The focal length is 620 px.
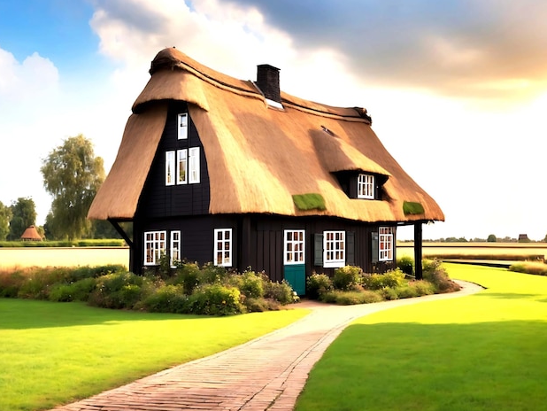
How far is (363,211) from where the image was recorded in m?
27.8

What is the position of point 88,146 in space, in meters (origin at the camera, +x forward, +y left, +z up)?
(59.74, 17.93, 5.69)

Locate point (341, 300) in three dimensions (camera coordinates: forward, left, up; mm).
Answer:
(23627, -2590, -3639)

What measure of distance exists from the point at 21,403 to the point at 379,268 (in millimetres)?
23855

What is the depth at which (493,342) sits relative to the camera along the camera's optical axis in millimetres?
12857

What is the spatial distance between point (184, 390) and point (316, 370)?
226 cm

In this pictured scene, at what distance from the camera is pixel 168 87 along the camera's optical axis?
25265 millimetres

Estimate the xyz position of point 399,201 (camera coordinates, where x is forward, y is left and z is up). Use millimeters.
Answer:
(30647, -6260, 198)

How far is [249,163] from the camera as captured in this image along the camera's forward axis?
2423cm

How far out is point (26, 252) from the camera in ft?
177

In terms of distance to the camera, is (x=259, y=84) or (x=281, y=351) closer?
(x=281, y=351)

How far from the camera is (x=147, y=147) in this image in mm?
25738

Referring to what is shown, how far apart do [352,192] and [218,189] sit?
7.89 meters

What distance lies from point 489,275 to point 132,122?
24.7m

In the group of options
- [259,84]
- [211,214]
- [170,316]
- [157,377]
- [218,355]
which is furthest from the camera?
[259,84]

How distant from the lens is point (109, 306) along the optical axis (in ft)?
70.7

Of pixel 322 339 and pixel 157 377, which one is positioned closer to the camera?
pixel 157 377

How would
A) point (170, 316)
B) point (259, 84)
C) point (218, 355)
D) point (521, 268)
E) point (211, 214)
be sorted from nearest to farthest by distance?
point (218, 355) < point (170, 316) < point (211, 214) < point (259, 84) < point (521, 268)

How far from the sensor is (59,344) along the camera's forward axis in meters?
13.1

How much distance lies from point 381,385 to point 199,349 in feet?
16.0

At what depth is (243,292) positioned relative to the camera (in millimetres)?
21068

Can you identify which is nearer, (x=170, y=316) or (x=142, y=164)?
(x=170, y=316)

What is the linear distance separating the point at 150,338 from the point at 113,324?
10.1 feet
